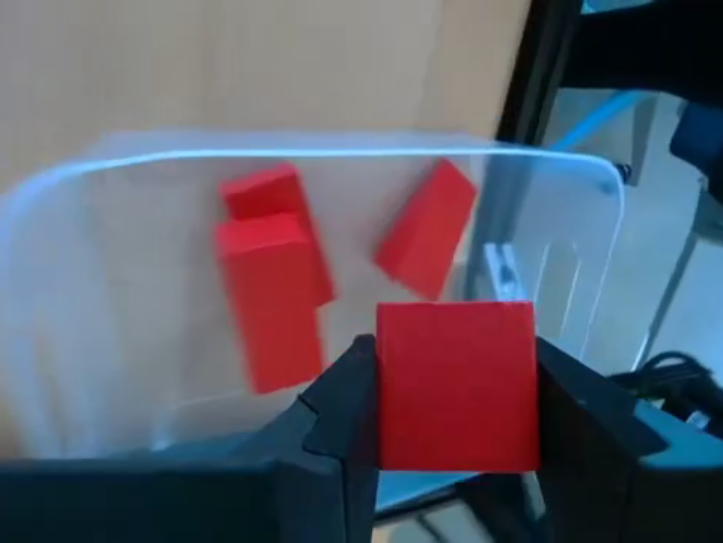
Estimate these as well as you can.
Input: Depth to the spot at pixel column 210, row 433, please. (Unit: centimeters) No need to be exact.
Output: 25cm
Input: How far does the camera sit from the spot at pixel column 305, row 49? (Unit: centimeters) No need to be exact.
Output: 20cm
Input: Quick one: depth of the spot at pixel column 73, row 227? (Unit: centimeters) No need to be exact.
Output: 19cm
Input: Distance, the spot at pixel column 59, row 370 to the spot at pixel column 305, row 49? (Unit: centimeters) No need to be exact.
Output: 17cm
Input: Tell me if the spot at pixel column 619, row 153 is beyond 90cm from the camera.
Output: yep
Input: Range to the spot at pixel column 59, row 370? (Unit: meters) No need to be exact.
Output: 0.21m
